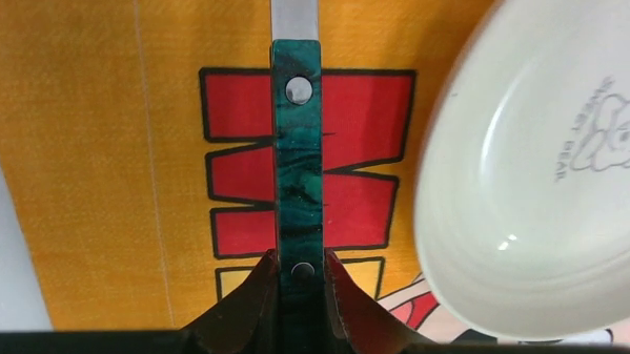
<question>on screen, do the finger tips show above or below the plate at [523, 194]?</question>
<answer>below</answer>
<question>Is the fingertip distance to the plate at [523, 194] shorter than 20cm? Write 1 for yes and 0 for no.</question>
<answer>1</answer>
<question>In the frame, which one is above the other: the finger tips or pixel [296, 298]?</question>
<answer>the finger tips</answer>
